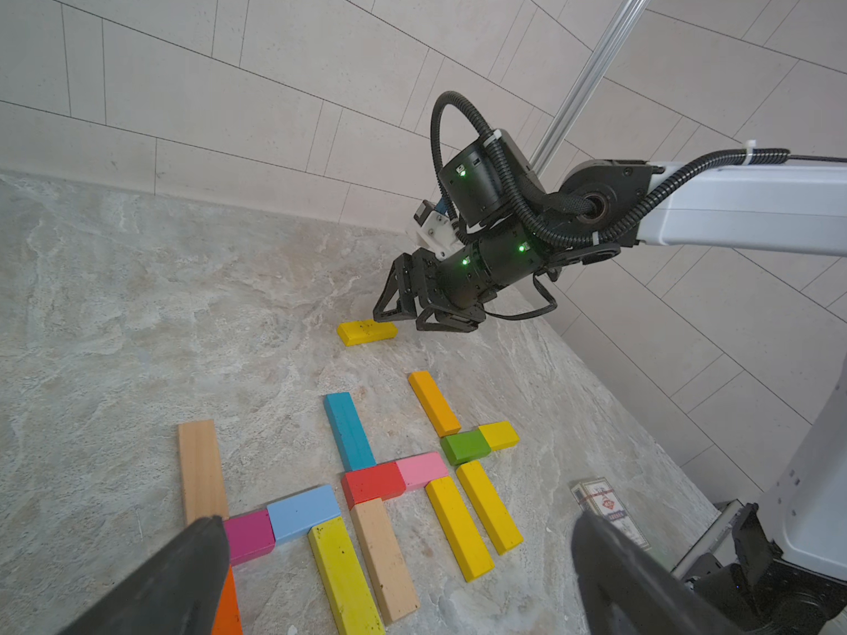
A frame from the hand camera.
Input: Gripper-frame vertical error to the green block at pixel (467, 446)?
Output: The TCP, moving up or down in the end effector's frame to center on the green block at pixel (467, 446), needs to go 250 mm down.
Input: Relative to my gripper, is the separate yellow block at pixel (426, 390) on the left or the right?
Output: From what I can see, right.
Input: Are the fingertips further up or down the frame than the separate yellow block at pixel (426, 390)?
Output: In the frame, the fingertips appear further down.
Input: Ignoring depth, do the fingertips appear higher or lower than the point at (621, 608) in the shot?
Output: In the shot, the fingertips appear higher than the point at (621, 608).
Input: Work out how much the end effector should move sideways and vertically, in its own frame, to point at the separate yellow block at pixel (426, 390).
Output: Move the gripper 32 mm to the right and 216 mm down.
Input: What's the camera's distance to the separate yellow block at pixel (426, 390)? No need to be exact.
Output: Estimated at 494 mm.
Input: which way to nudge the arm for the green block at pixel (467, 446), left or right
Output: Going by the photo, right.
